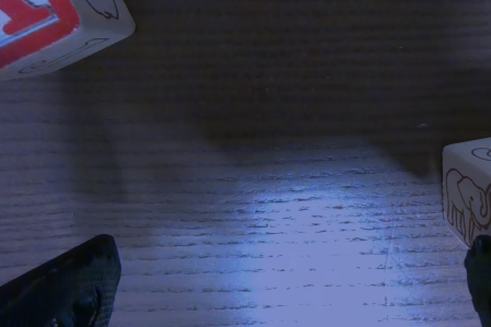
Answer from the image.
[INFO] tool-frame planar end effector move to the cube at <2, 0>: Left by 5.4cm; up by 6.5cm
